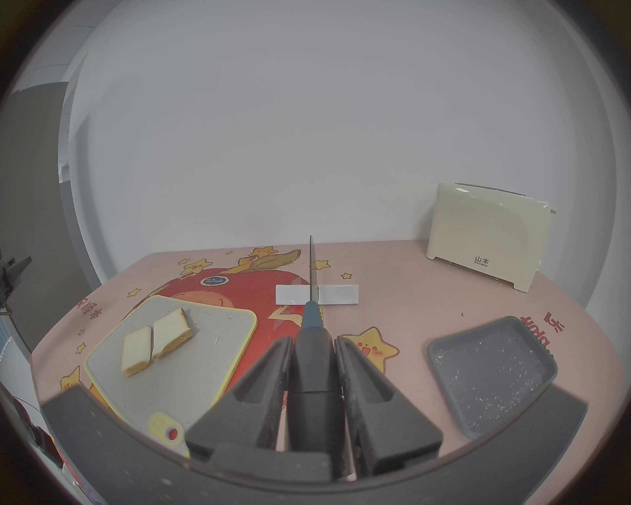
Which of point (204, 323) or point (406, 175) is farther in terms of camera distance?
point (406, 175)

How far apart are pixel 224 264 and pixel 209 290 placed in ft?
0.329

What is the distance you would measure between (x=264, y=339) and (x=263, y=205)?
1.078 feet

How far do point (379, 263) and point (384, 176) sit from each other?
21.0 cm

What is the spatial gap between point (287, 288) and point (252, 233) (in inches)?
10.57

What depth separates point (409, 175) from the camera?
0.359 m

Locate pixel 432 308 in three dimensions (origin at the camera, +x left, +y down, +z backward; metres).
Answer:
(-0.160, 0.076, -0.197)

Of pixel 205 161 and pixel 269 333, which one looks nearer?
pixel 269 333

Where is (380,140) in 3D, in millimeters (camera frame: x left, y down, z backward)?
(-152, -257, -334)

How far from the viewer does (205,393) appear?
0.113 meters

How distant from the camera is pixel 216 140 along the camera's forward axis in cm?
35.0

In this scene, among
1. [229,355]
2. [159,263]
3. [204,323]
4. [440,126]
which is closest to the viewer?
[229,355]

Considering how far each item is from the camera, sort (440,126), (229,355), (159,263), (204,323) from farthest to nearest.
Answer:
(159,263) > (440,126) > (204,323) > (229,355)

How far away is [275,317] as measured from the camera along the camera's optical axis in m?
0.213

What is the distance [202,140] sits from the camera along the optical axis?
1.147 feet

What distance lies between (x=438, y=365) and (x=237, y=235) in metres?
0.489

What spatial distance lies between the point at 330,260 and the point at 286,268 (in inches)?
3.63

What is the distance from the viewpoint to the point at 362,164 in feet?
1.181

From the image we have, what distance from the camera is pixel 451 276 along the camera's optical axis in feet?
0.836

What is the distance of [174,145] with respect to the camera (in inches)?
13.84

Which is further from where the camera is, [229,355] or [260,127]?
[260,127]

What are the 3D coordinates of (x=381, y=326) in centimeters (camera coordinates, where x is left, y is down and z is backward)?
(-8.0, 8.8, -18.6)

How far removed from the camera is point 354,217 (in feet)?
1.352
